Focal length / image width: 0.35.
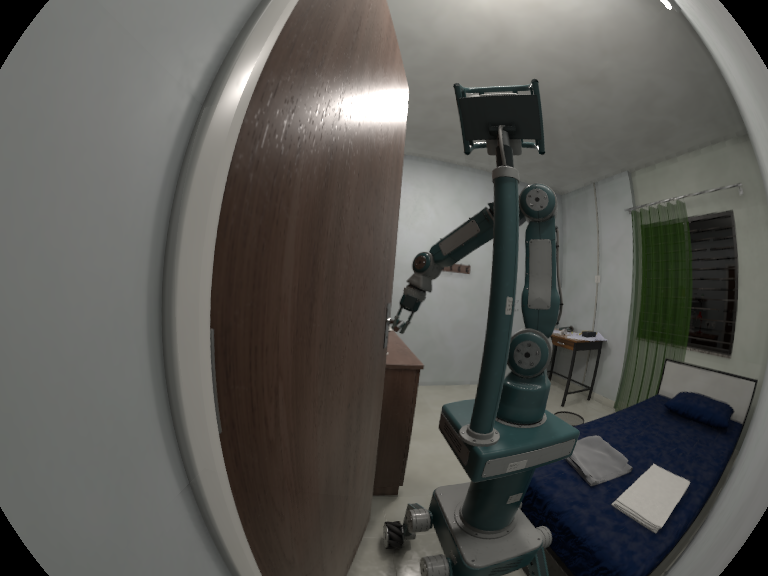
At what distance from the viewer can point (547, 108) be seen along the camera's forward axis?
5.050 feet

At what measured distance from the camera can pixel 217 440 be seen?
0.505ft

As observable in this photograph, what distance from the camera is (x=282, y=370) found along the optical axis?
0.283 m

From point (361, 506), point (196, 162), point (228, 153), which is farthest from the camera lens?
point (361, 506)

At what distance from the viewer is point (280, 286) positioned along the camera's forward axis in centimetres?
27.1

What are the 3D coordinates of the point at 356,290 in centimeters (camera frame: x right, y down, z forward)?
(-5.5, 0.5, 53.3)

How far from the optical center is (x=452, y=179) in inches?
116.39

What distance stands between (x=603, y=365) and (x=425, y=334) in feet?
7.293

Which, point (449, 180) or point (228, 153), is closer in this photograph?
point (228, 153)

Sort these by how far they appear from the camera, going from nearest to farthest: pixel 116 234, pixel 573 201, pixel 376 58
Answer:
pixel 116 234 < pixel 376 58 < pixel 573 201

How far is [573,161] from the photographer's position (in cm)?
220.4

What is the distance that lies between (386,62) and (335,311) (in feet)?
2.236

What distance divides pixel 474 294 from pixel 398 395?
2.171 metres

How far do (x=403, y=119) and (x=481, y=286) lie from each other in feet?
8.210

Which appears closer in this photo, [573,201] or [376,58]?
[376,58]

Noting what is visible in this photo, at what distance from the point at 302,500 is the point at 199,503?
28.3cm

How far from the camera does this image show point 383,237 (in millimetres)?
722

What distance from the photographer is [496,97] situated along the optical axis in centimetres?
43.4

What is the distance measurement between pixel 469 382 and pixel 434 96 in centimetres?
308.5

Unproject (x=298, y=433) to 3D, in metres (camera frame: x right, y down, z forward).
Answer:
(-0.119, 0.203, 0.320)

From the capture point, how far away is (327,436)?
425mm

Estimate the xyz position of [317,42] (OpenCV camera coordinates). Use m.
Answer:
(-0.088, -0.326, 0.239)

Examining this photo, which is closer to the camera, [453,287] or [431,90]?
[431,90]
